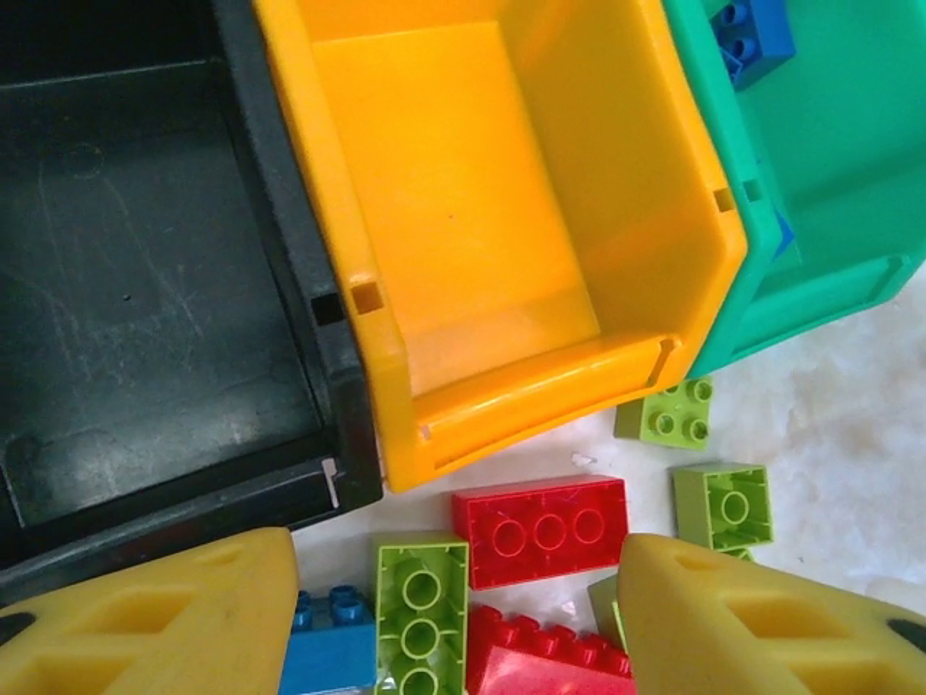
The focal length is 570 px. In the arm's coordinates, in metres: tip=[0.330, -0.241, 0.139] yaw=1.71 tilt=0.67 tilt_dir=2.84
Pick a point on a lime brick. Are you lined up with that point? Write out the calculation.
Lime brick: at (421, 610)
Going straight down, the gripper lands at: (368, 501)
Offset right in the picture ≈ 0.024 m
Offset up in the picture ≈ -0.041 m
Picture right, in the arm's axes = (cos(yaw), sin(yaw)) = (cos(1.71), sin(1.71)) = (-0.139, 0.990)
Picture up, in the arm's axes = (-sin(yaw), cos(yaw)) = (-0.990, -0.139)
Move = offset right × picture right + offset up × picture up = 0.024 × (-0.139, 0.990) + (-0.041) × (-0.990, -0.139) = (0.037, 0.029) m
Target = tip + move = (0.330, -0.241) + (0.037, 0.029) = (0.367, -0.212) m
Length of the move = √(0.037² + 0.029²) = 0.047 m
Lined up (within 0.02 m)? 0.047 ≥ 0.02, so no
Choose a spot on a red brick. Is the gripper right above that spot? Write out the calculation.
Red brick: at (538, 529)
Going straight down, the gripper lands at: (368, 501)
Offset right in the picture ≈ 0.067 m
Offset up in the picture ≈ -0.014 m
Picture right, in the arm's axes = (cos(yaw), sin(yaw)) = (cos(1.71), sin(1.71)) = (-0.139, 0.990)
Picture up, in the arm's axes = (-sin(yaw), cos(yaw)) = (-0.990, -0.139)
Move = offset right × picture right + offset up × picture up = 0.067 × (-0.139, 0.990) + (-0.014) × (-0.990, -0.139) = (0.005, 0.068) m
Target = tip + move = (0.330, -0.241) + (0.005, 0.068) = (0.335, -0.173) m
Length of the move = √(0.005² + 0.068²) = 0.068 m
Lined up (within 0.02 m)? 0.068 ≥ 0.02, so no
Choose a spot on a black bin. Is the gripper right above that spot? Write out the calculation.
Black bin: at (146, 290)
Going straight down, the gripper lands at: (368, 501)
Offset right in the picture ≈ -0.072 m
Offset up in the picture ≈ 0.069 m
Picture right, in the arm's axes = (cos(yaw), sin(yaw)) = (cos(1.71), sin(1.71)) = (-0.139, 0.990)
Picture up, in the arm's axes = (-sin(yaw), cos(yaw)) = (-0.990, -0.139)
Move = offset right × picture right + offset up × picture up = -0.072 × (-0.139, 0.990) + 0.069 × (-0.990, -0.139) = (-0.058, -0.081) m
Target = tip + move = (0.330, -0.241) + (-0.058, -0.081) = (0.272, -0.322) m
Length of the move = √((-0.058)² + (-0.081)²) = 0.100 m
Lined up (within 0.02 m)? 0.100 ≥ 0.02, so no
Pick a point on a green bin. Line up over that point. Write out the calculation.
Green bin: at (810, 233)
Going straight down, the gripper lands at: (368, 501)
Offset right in the picture ≈ 0.213 m
Offset up in the picture ≈ 0.117 m
Picture right, in the arm's axes = (cos(yaw), sin(yaw)) = (cos(1.71), sin(1.71)) = (-0.139, 0.990)
Picture up, in the arm's axes = (-sin(yaw), cos(yaw)) = (-0.990, -0.139)
Move = offset right × picture right + offset up × picture up = 0.213 × (-0.139, 0.990) + 0.117 × (-0.990, -0.139) = (-0.145, 0.195) m
Target = tip + move = (0.330, -0.241) + (-0.145, 0.195) = (0.185, -0.046) m
Length of the move = √((-0.145)² + 0.195²) = 0.243 m
Lined up before moving (within 0.02 m)? 0.243 ≥ 0.02, so no
